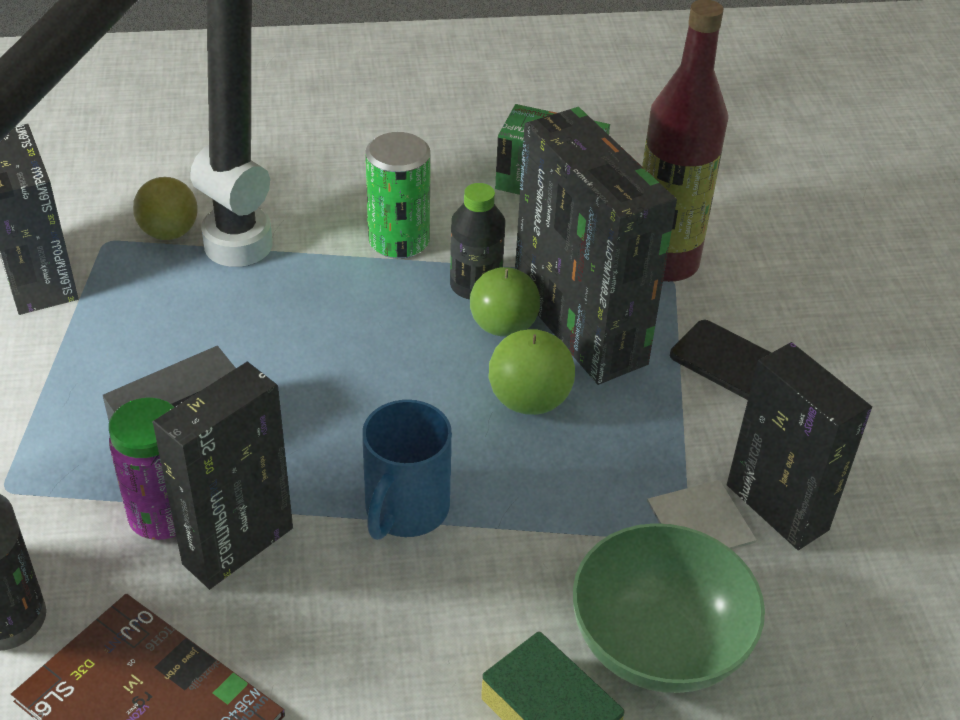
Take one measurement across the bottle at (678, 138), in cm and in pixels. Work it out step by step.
True size ~ 7.4 cm
Edges: (647, 133), (722, 147)
Apparent size = sqrt((722 - 647)**2 + (147 - 133)**2) = 76 px
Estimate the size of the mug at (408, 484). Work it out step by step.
True size ~ 11.8 cm
Edges: (405, 400), (411, 536)
Apparent size = sqrt((411 - 405)**2 + (536 - 400)**2) = 136 px
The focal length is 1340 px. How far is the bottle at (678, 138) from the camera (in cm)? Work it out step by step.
Distance from the camera = focal length * true size / apparent size = 1340 * 7.4 / 76 = 130.5 cm
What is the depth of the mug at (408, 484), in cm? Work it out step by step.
Distance from the camera = focal length * true size / apparent size = 1340 * 11.8 / 136 = 116.3 cm
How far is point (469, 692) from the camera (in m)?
1.060
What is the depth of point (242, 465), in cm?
106.2
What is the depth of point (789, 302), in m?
1.400
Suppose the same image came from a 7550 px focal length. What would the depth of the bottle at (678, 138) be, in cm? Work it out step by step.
Distance from the camera = focal length * true size / apparent size = 7550 * 7.4 / 76 = 735.1 cm
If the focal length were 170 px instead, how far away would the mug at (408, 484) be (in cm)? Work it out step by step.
Distance from the camera = focal length * true size / apparent size = 170 * 11.8 / 136 = 14.8 cm
